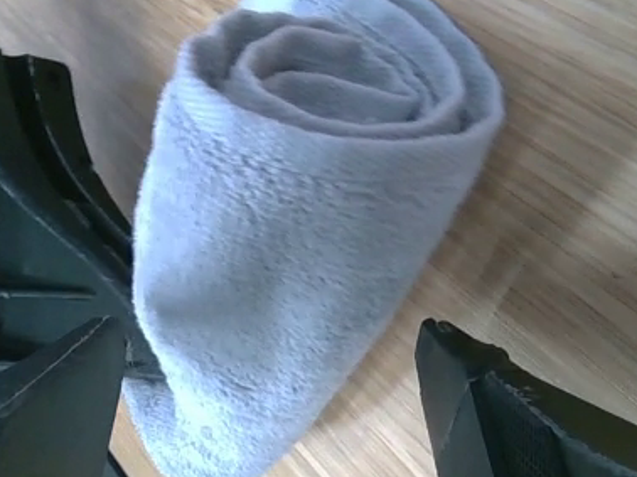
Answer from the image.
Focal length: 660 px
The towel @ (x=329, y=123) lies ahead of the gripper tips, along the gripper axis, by 0.6 inches.
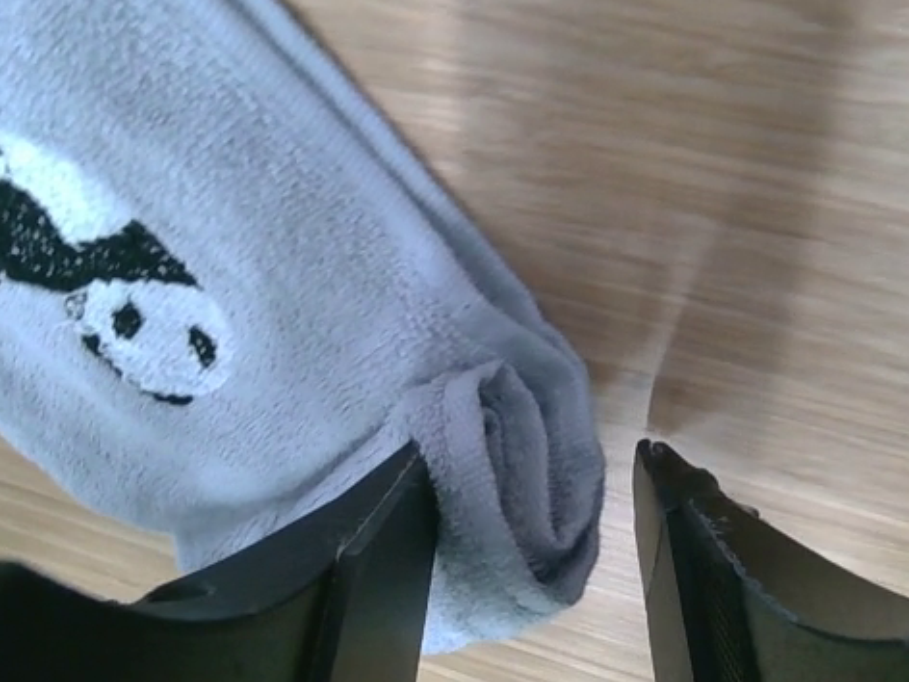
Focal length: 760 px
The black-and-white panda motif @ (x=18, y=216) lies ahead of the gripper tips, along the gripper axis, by 1.3 inches.
